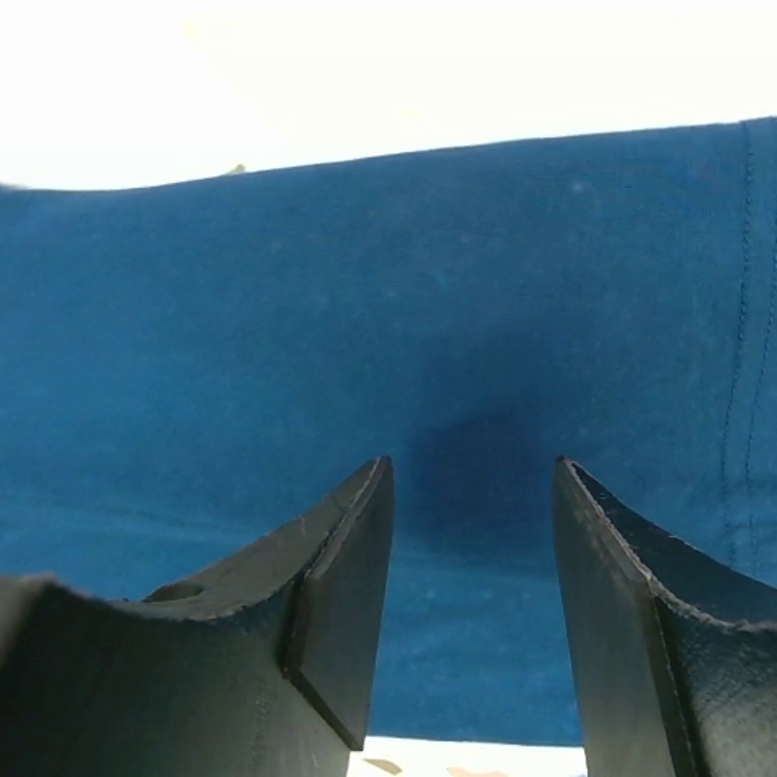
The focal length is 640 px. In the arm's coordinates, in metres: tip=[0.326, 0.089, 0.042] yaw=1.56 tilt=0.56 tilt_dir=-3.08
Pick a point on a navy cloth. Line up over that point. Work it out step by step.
Navy cloth: pixel (177, 360)
Spot straight below the gripper: (474, 440)
Gap right in the image ≈ -0.075 m
Gap up in the image ≈ 0.023 m
Image right, in the arm's axes = (cos(yaw), sin(yaw)) = (cos(1.56), sin(1.56)) = (0.011, 1.000)
Image up, in the arm's axes = (-sin(yaw), cos(yaw)) = (-1.000, 0.011)
Move = gap right × image right + gap up × image up = -0.075 × (0.011, 1.000) + 0.023 × (-1.000, 0.011) = (-0.024, -0.075) m
Goal = tip + move = (0.326, 0.089) + (-0.024, -0.075) = (0.302, 0.014) m
Distance to move = √((-0.024)² + (-0.075)²) = 0.079 m
Lined up to begin with (within 0.02 m)? 0.079 ≥ 0.02, so no
